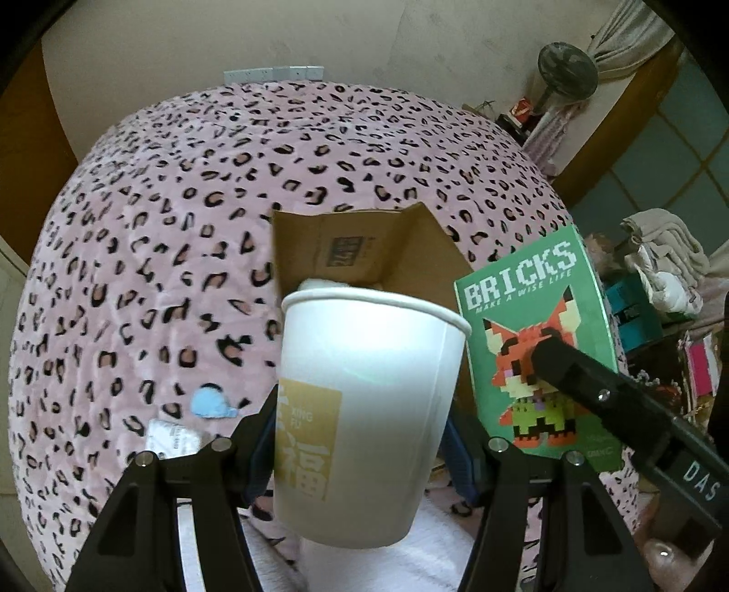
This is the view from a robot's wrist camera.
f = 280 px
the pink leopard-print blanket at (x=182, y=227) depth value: 357 millimetres
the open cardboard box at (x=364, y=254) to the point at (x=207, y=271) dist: 222 millimetres
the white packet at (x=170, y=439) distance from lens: 240 millimetres
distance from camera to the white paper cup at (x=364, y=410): 70 millimetres
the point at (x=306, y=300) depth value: 80 millimetres
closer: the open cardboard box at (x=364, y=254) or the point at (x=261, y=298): the open cardboard box at (x=364, y=254)
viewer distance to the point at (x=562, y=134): 1020 millimetres
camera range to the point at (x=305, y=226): 219 millimetres
